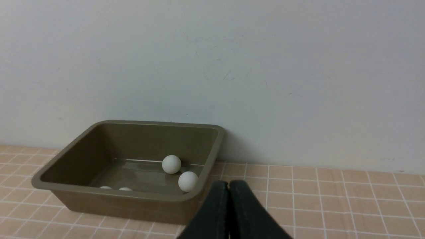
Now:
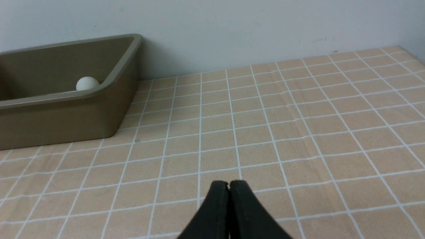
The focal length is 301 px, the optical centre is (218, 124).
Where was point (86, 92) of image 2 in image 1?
[179, 199]
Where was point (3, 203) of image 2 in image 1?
out of view
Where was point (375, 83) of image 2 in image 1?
out of view
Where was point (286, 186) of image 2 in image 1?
out of view
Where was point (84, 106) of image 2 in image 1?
[174, 205]
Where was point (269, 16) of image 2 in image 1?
[341, 133]
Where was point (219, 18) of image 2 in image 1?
[294, 127]
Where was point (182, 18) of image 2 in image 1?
[261, 122]
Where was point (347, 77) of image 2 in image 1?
[409, 210]
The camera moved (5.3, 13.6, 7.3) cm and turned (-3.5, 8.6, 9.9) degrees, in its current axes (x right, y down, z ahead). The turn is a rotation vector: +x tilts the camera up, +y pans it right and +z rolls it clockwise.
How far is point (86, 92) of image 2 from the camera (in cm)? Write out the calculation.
In image 1: (179, 199)
Lens distortion: small
Corrected for the turn = (179, 199) rotated by (3.5, -8.6, -9.9) degrees = (145, 191)
Parallax in y = 191 - 92 = 99 px
Pixels from centre = 191 - 124 = 67 px
Depth = (focal length * move down - pixels from centre * move ahead) / parallax = (301 * 13.6 - 67 * 7.3) / 99 = (4093.6 - 489.1) / 99 = 3604.5 / 99 = 36.4 cm
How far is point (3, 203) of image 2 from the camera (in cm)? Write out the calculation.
In image 1: out of view, so can't triangulate
Depth by eye ~ 37.0 cm
